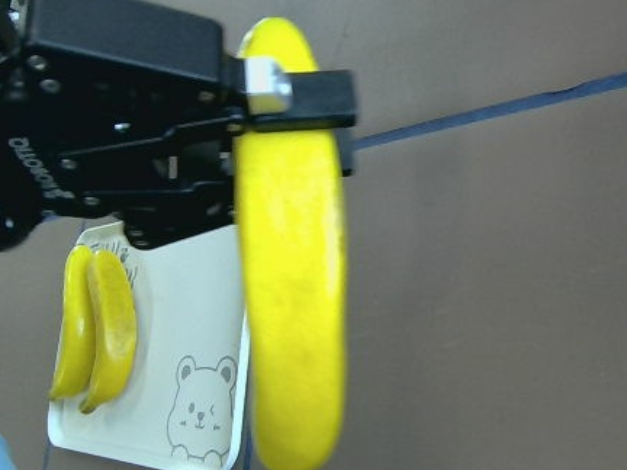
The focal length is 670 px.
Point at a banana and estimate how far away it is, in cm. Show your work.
Location: (109, 286)
Opposite edges: (106, 400), (114, 254)
Size in the image = √((114 − 106)² + (400 − 254)²) = 146 px
True size ≈ 16.9 cm
Depth = focal length × true size / size in the image = 670 × 16.9 / 146 = 77.6 cm
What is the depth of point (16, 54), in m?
0.187
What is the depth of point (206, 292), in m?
0.682
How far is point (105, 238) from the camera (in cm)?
84.0
